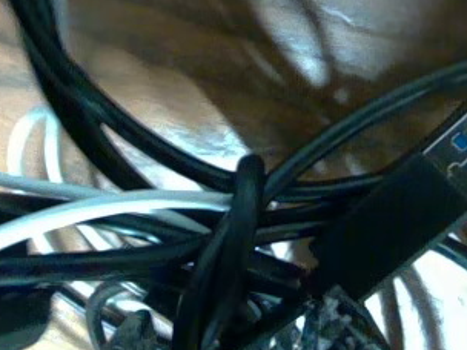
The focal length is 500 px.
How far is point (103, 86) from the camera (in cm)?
13.3
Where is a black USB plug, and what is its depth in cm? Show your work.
Pixel: (418, 206)
Edge pixels: (384, 178), (435, 242)
Apparent span = √((435 − 384)² + (242 − 178)²) = 82 px
Actual span ≈ 1.4 cm
Distance = focal length × actual span / apparent span = 500 × 1.4 / 82 = 8.5 cm
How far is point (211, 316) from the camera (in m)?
0.09
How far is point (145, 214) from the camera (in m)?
0.10
